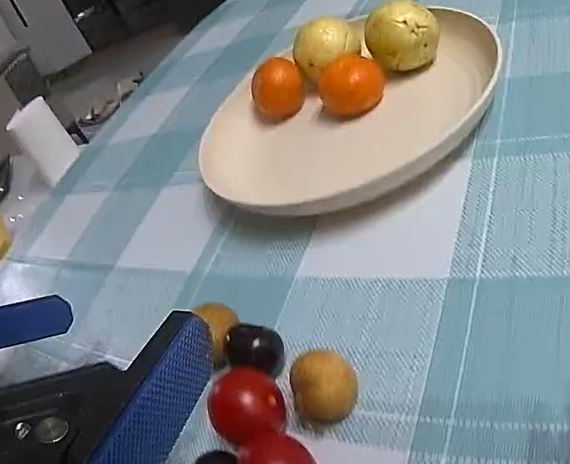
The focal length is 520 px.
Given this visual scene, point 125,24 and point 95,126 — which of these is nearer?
point 95,126

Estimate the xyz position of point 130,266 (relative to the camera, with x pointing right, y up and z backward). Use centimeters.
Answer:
(-10.3, -2.4, -33.0)

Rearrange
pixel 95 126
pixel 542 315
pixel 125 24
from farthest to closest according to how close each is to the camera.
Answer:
pixel 125 24, pixel 95 126, pixel 542 315

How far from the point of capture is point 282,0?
0.578m

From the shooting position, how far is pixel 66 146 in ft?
2.442

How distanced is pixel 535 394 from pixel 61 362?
0.886 feet

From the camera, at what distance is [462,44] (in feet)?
0.987

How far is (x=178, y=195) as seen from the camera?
359 millimetres

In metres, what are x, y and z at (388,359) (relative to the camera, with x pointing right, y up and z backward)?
(0.039, -0.050, -0.195)

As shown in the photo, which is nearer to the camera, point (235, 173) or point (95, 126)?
point (235, 173)

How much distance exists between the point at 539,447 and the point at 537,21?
28.9 cm

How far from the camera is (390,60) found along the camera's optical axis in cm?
30.6

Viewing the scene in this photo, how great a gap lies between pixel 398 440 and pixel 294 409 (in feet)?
0.153

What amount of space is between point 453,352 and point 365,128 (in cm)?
16.1

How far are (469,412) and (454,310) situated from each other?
0.045m

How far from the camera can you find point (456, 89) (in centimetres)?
28.4

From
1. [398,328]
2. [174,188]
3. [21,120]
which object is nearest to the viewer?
[398,328]

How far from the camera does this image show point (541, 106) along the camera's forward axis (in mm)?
246

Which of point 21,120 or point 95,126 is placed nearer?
point 21,120

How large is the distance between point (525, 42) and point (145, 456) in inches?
12.60

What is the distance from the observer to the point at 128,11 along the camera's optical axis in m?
2.665

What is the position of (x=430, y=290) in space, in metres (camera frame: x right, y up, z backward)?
(0.059, -0.025, -0.206)

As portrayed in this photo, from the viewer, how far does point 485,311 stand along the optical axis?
18.6cm
